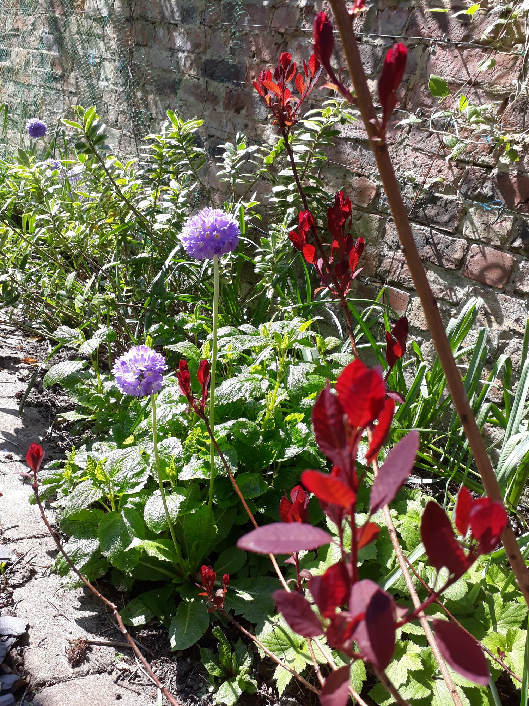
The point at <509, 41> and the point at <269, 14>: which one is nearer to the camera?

point at <509, 41>

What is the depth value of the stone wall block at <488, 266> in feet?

5.2

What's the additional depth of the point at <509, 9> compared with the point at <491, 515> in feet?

2.8

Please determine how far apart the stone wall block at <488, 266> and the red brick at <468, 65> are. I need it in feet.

1.5

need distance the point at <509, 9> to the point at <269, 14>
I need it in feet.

2.5

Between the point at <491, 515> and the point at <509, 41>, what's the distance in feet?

4.1

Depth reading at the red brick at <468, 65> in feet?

5.1

